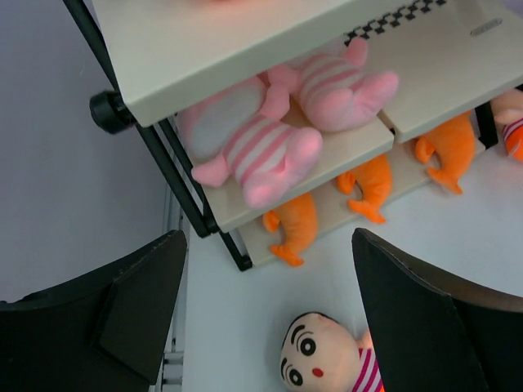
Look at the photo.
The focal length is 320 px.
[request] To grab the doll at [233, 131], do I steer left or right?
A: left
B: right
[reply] A
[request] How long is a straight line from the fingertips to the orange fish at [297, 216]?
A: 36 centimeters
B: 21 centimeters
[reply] A
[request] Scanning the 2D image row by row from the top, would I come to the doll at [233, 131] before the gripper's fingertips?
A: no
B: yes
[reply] B
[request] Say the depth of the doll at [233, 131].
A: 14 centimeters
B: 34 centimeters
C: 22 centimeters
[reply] B
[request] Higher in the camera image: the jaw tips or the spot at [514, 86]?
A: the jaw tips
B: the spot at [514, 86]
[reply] B
